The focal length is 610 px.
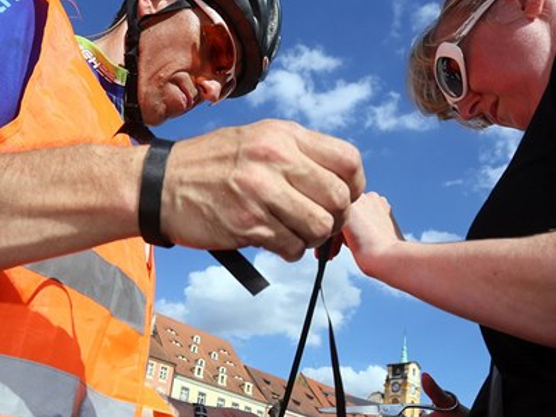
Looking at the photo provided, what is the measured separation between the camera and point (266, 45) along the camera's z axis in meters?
3.80

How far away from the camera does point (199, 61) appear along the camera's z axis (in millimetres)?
3304

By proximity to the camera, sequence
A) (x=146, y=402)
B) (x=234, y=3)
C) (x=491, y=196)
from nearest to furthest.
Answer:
(x=491, y=196), (x=146, y=402), (x=234, y=3)

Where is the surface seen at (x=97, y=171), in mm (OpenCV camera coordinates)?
(-387, -79, 1281)

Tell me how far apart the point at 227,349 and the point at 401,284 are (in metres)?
75.3

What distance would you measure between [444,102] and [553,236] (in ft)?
5.59

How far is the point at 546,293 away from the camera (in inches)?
53.5

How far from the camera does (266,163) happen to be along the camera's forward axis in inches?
46.4

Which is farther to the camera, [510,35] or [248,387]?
[248,387]

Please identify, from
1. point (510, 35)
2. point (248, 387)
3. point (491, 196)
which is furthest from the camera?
point (248, 387)

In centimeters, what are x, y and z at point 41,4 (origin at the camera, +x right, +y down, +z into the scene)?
(-85, -73, 213)

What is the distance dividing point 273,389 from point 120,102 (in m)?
77.5

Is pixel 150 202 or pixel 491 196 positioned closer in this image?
pixel 150 202

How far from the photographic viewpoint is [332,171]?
1225 millimetres

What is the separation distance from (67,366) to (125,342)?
1.07ft

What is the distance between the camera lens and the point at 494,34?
86.1 inches

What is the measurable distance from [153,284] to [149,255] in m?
0.14

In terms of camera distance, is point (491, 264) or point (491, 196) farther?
point (491, 196)

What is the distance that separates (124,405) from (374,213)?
1041 millimetres

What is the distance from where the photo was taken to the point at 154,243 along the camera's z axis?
1.26 metres

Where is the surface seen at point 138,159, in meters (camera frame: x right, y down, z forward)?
(-0.30, -0.11, 1.28)

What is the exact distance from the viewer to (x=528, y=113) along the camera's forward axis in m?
2.26

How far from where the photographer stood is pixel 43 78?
6.31 feet
